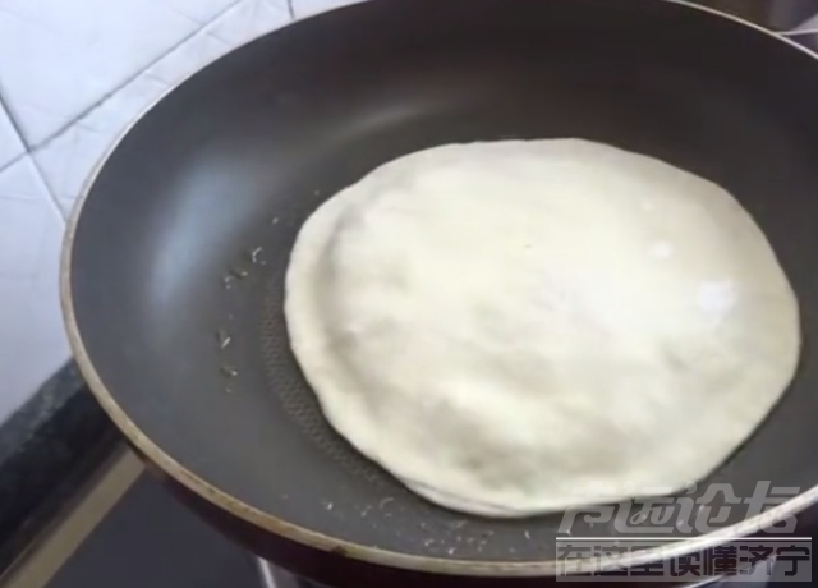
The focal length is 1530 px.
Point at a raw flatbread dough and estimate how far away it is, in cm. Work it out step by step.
Pixel: (538, 324)
Opposite edges: (285, 304), (799, 343)
Span in the image = √((799 - 285)² + (343 - 304)²) = 515 px
Actual span ≈ 18.5 cm
Depth = focal length × actual span / span in the image = 1530 × 18.5 / 515 = 55.0 cm
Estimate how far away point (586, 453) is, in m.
0.514
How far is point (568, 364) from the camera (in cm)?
52.9
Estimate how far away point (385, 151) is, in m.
0.634
